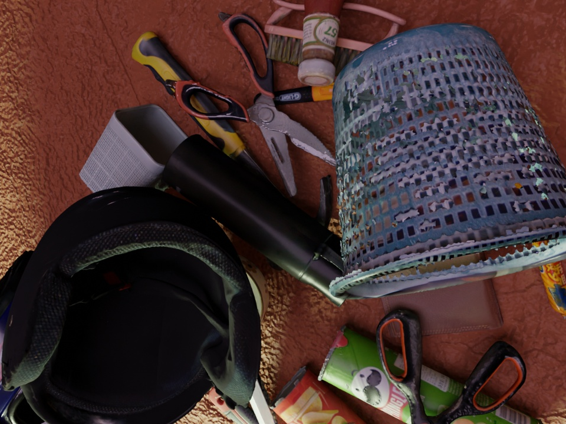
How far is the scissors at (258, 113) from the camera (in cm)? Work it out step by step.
Opposite edges: (222, 18), (334, 164)
Real size across the line of sight ≈ 20.5 cm
Size in the image = √((334 − 222)² + (164 − 18)²) = 184 px
Focal length ≈ 540 px
Depth = focal length × real size / size in the image = 540 × 20.5 / 184 = 60.2 cm
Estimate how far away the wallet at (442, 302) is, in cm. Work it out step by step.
Opposite edges: (384, 313), (493, 286)
Real size across the line of sight ≈ 12.3 cm
Size in the image = √((493 − 384)² + (313 − 286)²) = 112 px
Depth = focal length × real size / size in the image = 540 × 12.3 / 112 = 59.3 cm
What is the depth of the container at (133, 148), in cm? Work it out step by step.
Opposite edges: (148, 104), (94, 192)
Real size across the line of sight ≈ 13.0 cm
Size in the image = √((148 − 94)² + (192 − 104)²) = 103 px
Depth = focal length × real size / size in the image = 540 × 13.0 / 103 = 68.2 cm
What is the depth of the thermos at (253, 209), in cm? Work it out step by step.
Opposite edges: (174, 150), (340, 274)
Real size across the line of sight ≈ 22.5 cm
Size in the image = √((340 − 174)² + (274 − 150)²) = 207 px
Depth = focal length × real size / size in the image = 540 × 22.5 / 207 = 58.7 cm
